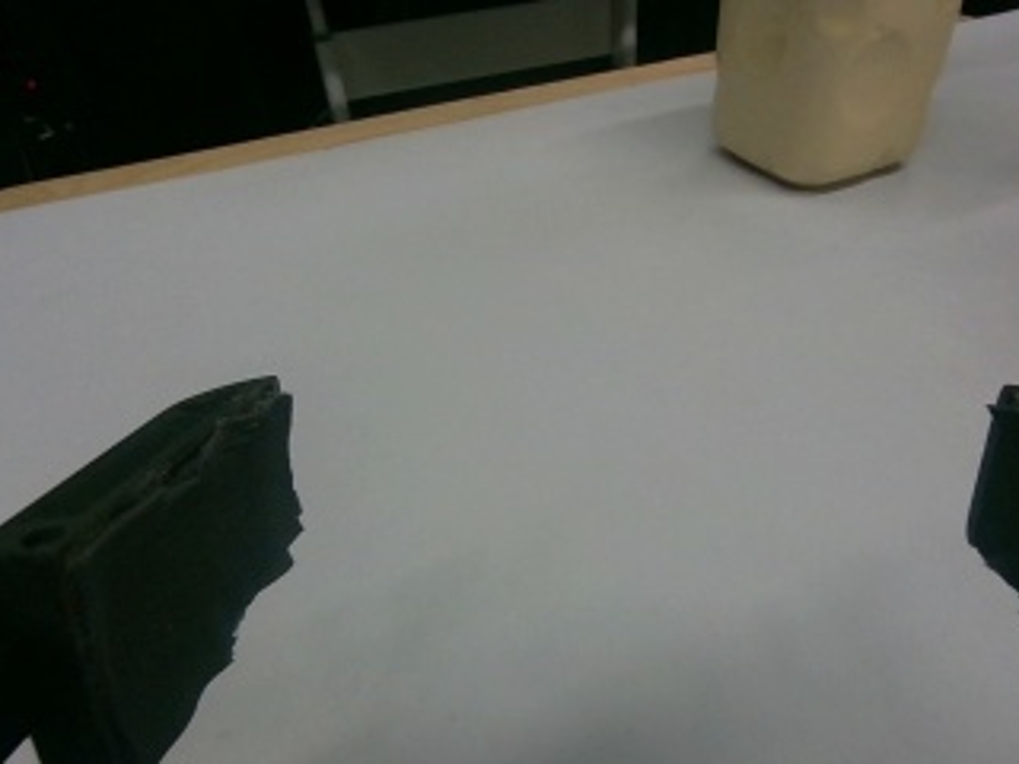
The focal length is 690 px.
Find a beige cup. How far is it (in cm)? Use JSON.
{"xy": [826, 62], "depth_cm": 28.5}
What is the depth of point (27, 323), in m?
0.269
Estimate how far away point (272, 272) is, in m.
0.291
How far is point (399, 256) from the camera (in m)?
0.298
